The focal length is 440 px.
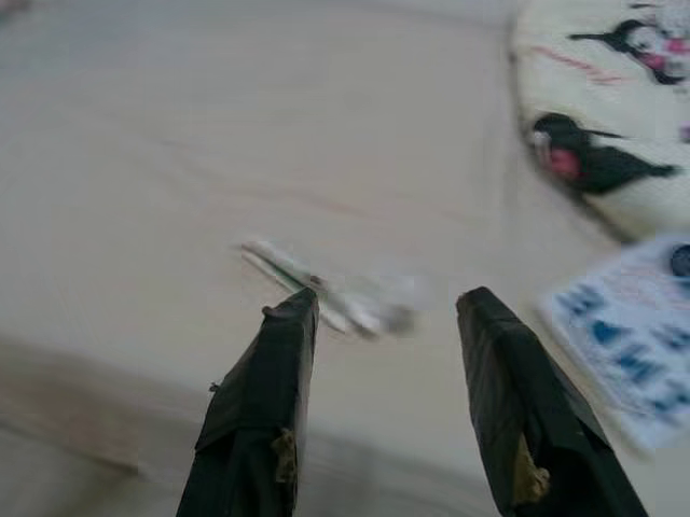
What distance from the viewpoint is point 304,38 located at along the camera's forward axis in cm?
80.4

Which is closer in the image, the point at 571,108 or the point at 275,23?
the point at 571,108

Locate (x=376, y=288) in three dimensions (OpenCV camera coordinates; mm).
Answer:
(28, 32, 413)

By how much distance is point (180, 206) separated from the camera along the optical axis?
49.3cm

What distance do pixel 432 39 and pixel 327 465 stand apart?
767 millimetres

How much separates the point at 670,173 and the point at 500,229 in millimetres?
170

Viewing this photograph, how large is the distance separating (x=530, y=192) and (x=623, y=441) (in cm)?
29.3

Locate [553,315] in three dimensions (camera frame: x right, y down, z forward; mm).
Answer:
(186, 55, 392)

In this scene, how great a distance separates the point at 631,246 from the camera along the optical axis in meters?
0.486

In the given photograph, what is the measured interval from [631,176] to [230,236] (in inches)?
16.87

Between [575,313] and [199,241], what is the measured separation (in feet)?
1.232

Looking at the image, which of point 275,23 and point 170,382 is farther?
point 275,23

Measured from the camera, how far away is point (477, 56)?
78.9 cm

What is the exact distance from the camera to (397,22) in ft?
2.831

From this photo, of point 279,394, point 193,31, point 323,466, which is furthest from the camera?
point 193,31

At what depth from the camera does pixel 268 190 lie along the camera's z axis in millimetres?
514

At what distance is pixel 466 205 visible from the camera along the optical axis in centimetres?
51.4

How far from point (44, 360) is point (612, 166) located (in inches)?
24.01

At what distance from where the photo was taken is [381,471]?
354mm

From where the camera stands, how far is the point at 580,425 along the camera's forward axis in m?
0.064

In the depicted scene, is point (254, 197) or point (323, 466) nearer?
point (323, 466)

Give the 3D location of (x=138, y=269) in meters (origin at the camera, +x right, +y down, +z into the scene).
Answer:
(-0.210, 0.016, 0.437)

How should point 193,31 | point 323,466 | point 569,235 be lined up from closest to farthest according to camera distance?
1. point 323,466
2. point 569,235
3. point 193,31
